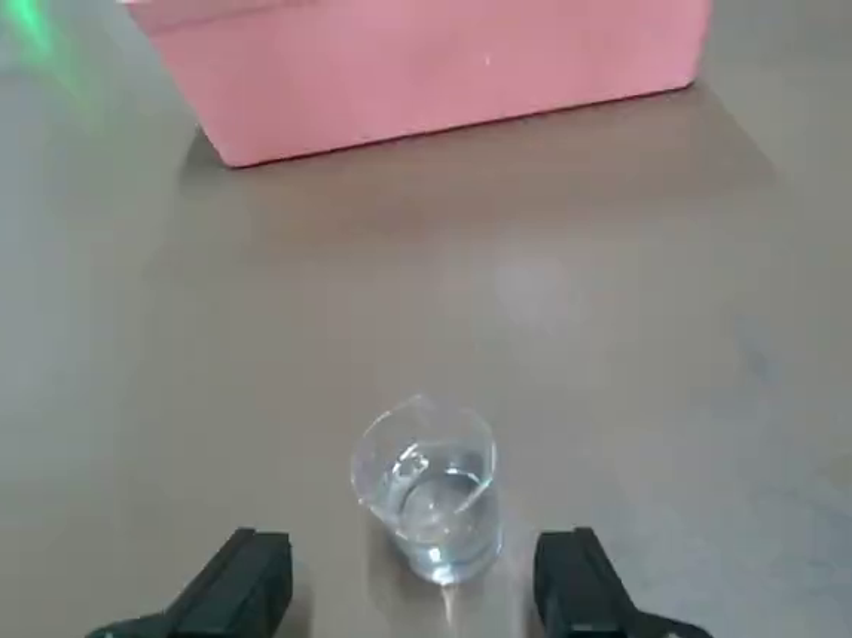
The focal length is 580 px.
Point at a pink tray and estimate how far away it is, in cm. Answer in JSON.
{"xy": [281, 78], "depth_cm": 32.3}
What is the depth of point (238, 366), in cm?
25.3
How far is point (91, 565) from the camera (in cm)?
20.1
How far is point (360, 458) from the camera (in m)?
0.210
